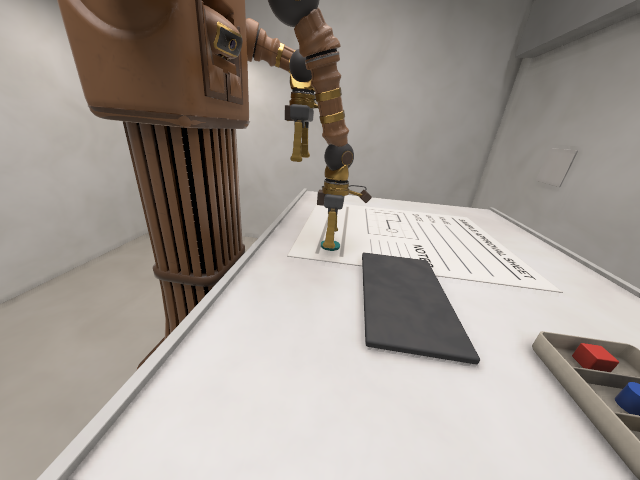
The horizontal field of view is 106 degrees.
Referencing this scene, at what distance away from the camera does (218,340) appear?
1.213ft

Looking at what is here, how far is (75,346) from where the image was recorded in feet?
3.99

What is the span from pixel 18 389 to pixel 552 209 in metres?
2.63

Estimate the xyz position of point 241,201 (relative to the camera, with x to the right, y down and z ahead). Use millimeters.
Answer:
(-777, -381, 2373)

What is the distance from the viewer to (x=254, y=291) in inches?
19.05

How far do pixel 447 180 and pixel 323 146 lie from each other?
3.589ft

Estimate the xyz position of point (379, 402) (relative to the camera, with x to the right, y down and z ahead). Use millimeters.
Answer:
(75, 205, 302)

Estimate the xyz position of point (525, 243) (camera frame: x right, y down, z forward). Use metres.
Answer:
(0.704, 0.012, 0.822)

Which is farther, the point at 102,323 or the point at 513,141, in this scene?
the point at 513,141

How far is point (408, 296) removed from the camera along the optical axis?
0.48 meters

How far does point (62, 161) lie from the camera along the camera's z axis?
165.6 cm

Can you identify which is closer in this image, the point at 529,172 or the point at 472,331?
the point at 472,331

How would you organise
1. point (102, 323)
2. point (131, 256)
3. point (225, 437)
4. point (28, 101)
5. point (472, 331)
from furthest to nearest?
point (131, 256) > point (28, 101) > point (102, 323) > point (472, 331) > point (225, 437)

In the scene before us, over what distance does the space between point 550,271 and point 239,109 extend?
0.98 metres

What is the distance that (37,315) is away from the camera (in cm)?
137.9

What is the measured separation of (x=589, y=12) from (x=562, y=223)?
3.106 feet

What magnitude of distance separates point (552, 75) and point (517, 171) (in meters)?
0.53

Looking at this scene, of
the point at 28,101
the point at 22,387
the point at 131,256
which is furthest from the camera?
the point at 131,256

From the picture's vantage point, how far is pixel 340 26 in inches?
67.48

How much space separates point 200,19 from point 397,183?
6.117ft

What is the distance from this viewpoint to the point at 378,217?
954mm

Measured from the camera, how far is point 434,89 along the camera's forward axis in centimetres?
178.9

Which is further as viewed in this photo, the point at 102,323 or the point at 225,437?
the point at 102,323
